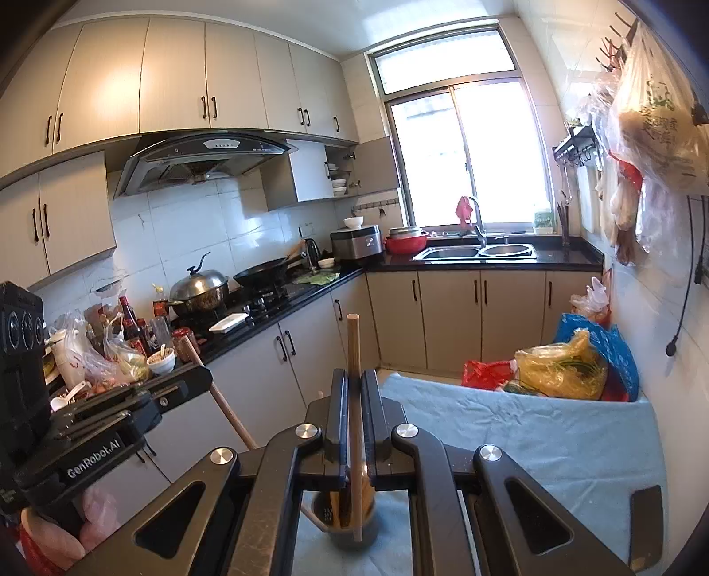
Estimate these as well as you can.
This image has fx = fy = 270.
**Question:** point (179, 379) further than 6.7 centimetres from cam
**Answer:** yes

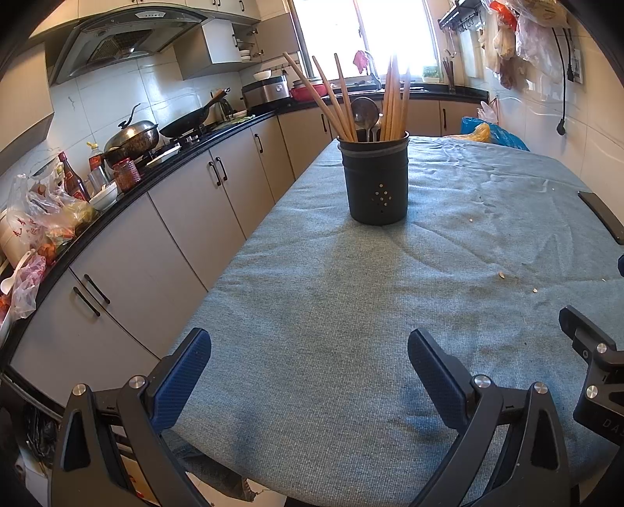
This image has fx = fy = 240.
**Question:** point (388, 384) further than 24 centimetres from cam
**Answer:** no

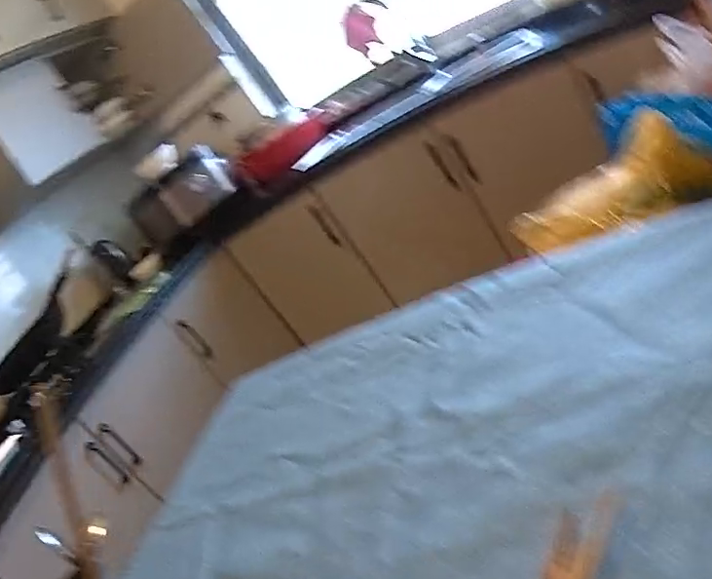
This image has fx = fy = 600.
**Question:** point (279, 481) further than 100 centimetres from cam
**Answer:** no

